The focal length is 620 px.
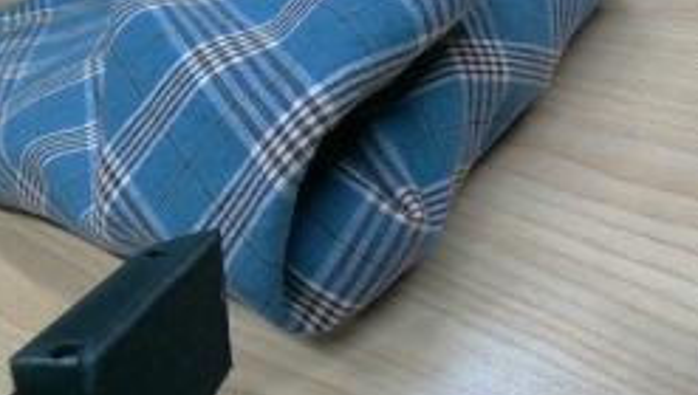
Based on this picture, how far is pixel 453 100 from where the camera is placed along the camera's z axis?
0.525ft

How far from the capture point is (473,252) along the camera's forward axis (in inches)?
6.44

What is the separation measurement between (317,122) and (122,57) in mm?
58

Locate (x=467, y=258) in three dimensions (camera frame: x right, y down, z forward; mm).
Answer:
(32, 16, 162)

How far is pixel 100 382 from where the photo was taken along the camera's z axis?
0.063 m

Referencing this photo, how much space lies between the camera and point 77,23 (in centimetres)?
26.0

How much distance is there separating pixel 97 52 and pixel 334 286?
12.0 centimetres

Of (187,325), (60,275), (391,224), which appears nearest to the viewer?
(187,325)

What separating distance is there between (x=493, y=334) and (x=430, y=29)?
7.3cm

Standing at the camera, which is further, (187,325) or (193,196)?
(193,196)

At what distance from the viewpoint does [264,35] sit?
0.142m

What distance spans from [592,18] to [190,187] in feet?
0.603

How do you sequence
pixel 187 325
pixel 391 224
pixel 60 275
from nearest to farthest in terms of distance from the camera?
pixel 187 325
pixel 391 224
pixel 60 275

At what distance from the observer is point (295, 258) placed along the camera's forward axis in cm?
14.3

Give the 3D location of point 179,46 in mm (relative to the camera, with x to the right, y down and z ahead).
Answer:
(-38, -34, 147)

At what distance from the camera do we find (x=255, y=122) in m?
0.134

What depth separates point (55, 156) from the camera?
0.171m

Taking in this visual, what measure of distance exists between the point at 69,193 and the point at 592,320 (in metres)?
0.135

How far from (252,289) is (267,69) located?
4.8cm

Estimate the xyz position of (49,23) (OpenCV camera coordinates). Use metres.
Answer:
(-0.121, -0.070, 0.267)

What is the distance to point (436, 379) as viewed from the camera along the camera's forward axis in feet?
0.448

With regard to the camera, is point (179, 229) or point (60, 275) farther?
point (60, 275)

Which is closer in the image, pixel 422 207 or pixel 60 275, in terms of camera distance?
pixel 422 207
